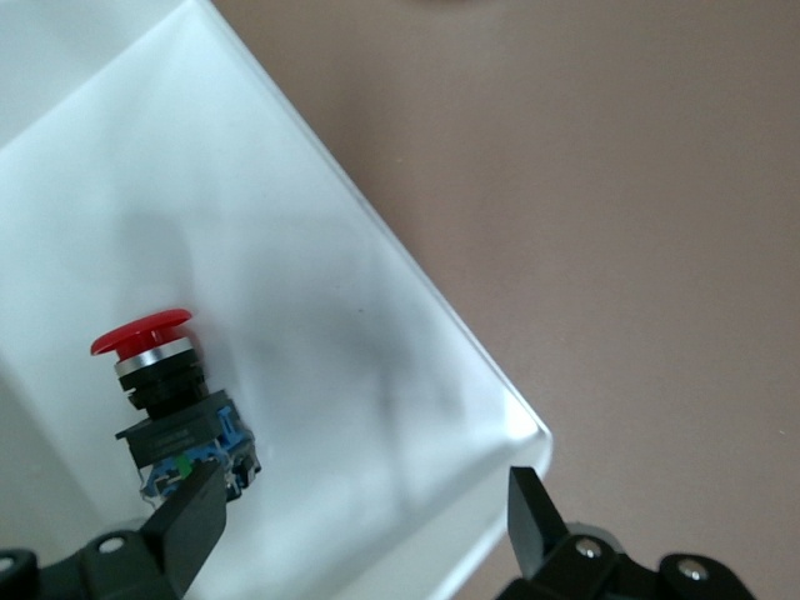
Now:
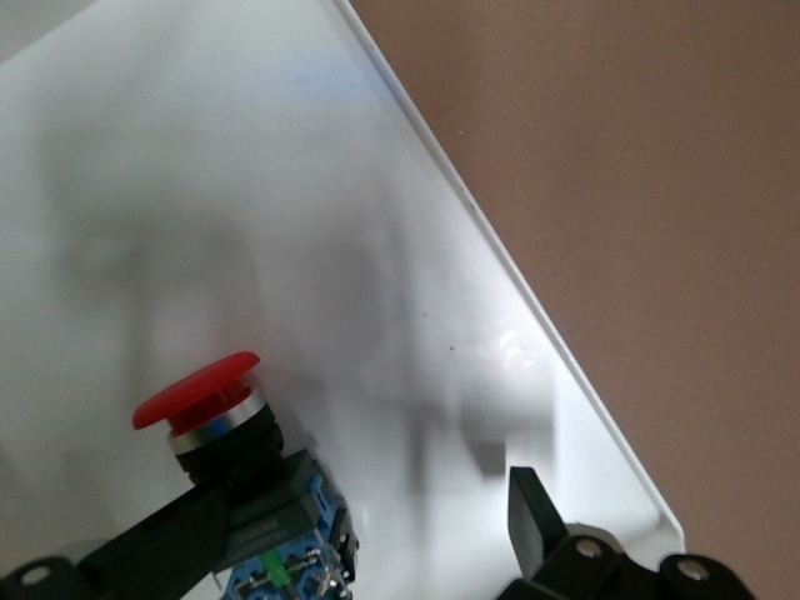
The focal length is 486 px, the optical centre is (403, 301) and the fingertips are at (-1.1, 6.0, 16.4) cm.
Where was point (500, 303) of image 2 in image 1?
[392, 272]
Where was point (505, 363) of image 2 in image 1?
[399, 317]
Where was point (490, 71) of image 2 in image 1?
[416, 108]
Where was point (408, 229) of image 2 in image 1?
[318, 224]
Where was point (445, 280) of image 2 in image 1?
[351, 261]
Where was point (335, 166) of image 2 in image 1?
[260, 182]
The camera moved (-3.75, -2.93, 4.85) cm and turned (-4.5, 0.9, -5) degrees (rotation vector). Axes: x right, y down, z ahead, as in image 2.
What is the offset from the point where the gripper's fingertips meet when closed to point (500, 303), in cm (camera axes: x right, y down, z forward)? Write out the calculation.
Same point in image 1: (392, 272)
Lens distortion: small
With the camera's turn undone = (392, 272) rotated by (4.5, -0.9, 5) degrees = (389, 232)
Parallax in x = 389 - 500 = -111 px
Pixels from centre = 389 - 403 = -14 px
Depth = (focal length × move right - pixels from centre × move ahead) / parallax = (486 × (-3.75) - (-14) × 4.85) / (-111) = (-1822.5 - (-67.9)) / (-111) = -1754.6 / (-111) = 15.8 cm
Right of the camera = (x - centre x) × depth / focal length = (500 - 403) × 15.8 / 486 = 3.2 cm
Down from the camera = (y - centre y) × depth / focal length = (303 - 301) × 15.8 / 486 = 0.1 cm
From the fingertips = (right, down, depth) - fingertips = (3.2, 0.1, 15.8) - (-1.1, 6.0, 16.4) = (4.3, -5.9, -0.6) cm
Would the fingertips close on that exact spot? no
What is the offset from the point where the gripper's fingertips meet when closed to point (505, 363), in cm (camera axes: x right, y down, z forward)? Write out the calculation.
Same point in image 1: (399, 317)
Lens distortion: small
With the camera's turn undone = (399, 317) rotated by (4.5, -0.9, 5) degrees = (392, 278)
Parallax in x = 392 - 505 = -113 px
Pixels from centre = 392 - 403 = -11 px
Depth = (focal length × move right - pixels from centre × move ahead) / parallax = (486 × (-3.75) - (-11) × 4.85) / (-113) = (-1822.5 - (-53.35)) / (-113) = -1769.15 / (-113) = 15.7 cm
Right of the camera = (x - centre x) × depth / focal length = (505 - 403) × 15.7 / 486 = 3.3 cm
Down from the camera = (y - centre y) × depth / focal length = (363 - 301) × 15.7 / 486 = 2.0 cm
From the fingertips = (right, down, depth) - fingertips = (3.3, 2.0, 15.7) - (-1.1, 6.0, 16.4) = (4.4, -4.0, -0.7) cm
Would the fingertips close on that exact spot? no
